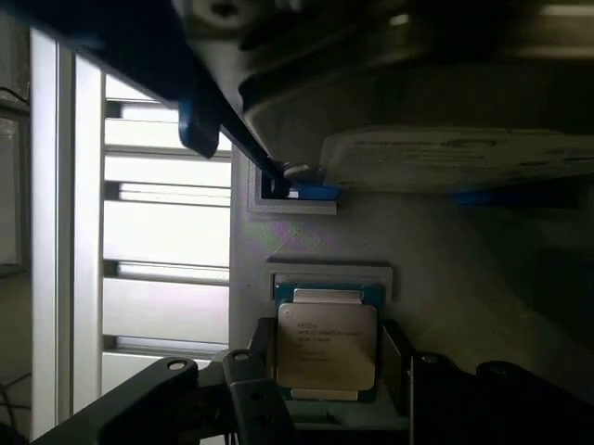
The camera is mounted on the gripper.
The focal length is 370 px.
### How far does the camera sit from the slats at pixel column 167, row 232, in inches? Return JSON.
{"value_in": 7.2}

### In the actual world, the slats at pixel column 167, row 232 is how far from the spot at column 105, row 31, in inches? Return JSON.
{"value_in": 6.1}

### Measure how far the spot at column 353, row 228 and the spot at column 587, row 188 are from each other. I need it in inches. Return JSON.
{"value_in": 4.3}

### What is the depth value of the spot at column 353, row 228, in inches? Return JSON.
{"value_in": 6.7}

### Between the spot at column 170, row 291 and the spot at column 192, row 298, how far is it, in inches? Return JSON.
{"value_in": 0.5}

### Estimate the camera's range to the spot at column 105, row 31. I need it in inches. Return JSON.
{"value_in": 1.4}

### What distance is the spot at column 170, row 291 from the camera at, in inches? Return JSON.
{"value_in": 7.3}

